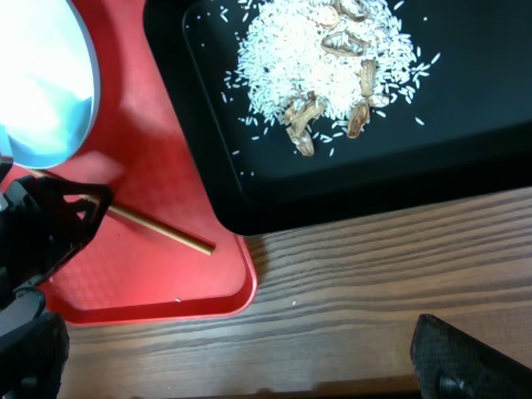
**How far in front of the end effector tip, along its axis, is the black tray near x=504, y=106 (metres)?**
About 0.161 m.

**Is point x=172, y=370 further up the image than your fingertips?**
No.

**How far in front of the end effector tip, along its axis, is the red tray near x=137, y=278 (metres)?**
About 0.249 m.

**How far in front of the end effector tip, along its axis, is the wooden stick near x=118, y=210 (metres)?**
About 0.253 m.

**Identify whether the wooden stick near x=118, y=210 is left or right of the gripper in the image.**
Left.

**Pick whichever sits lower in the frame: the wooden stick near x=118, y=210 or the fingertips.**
The fingertips.

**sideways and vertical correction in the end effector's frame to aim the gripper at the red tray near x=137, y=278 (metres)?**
0.113 m left, then 0.172 m down.

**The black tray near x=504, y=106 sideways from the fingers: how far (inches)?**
6.6 in right.

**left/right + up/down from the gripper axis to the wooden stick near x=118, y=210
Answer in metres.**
0.124 m left, then 0.090 m down.

